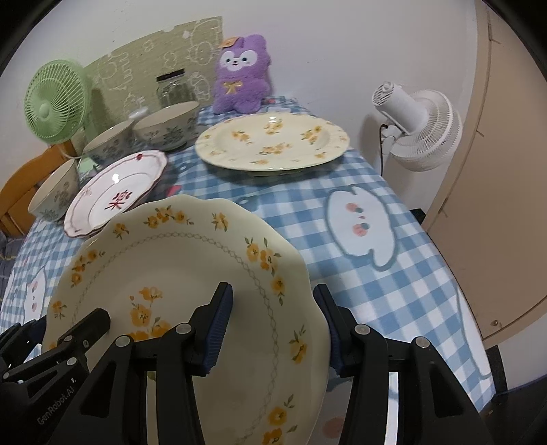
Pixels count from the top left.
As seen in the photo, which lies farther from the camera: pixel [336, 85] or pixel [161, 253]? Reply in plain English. Of pixel [336, 85] and pixel [161, 253], the more distant from the viewpoint is pixel [336, 85].
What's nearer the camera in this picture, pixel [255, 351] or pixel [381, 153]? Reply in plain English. The nearer to the camera, of pixel [255, 351] and pixel [381, 153], is pixel [255, 351].
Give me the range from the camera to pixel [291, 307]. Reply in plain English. The photo places pixel [291, 307] at a depth of 100 millimetres.
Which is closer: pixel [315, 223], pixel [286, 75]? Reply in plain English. Between pixel [315, 223] and pixel [286, 75], the one more in the foreground is pixel [315, 223].
